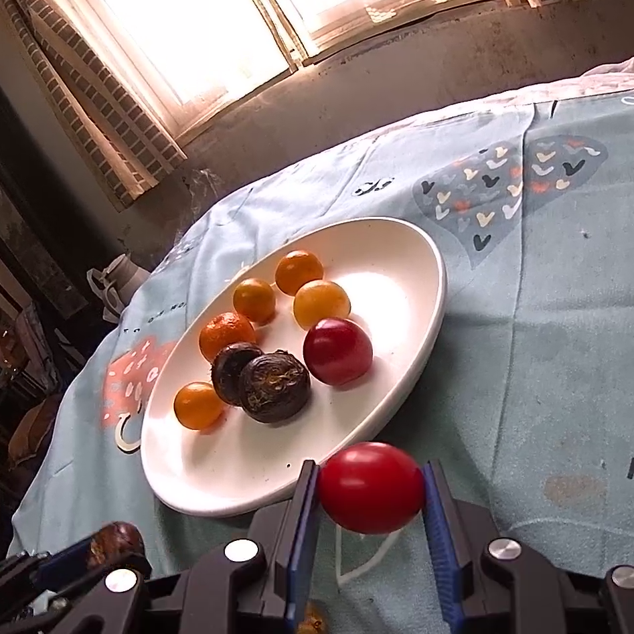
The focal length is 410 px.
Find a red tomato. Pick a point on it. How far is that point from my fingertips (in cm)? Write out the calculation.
Where the fingertips would meet: pixel (379, 482), depth ≈ 12.9 cm
Red tomato: pixel (371, 486), depth ≈ 10.7 cm
Forward = object depth - fingertip depth = 10.7 - 12.9 = -2.2 cm
Right of the fingertips ≈ -0.2 cm
Down from the fingertips ≈ -0.5 cm
Straight-line distance = √(forward² + right² + down²) = √((-2.2)² + (-0.2)² + (-0.5)²) = 2.3 cm
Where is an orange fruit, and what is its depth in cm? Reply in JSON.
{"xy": [225, 329], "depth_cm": 30.1}
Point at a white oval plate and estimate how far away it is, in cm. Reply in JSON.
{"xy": [244, 464], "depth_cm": 24.6}
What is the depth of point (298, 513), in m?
0.10
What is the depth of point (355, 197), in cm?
44.3
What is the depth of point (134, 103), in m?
0.86
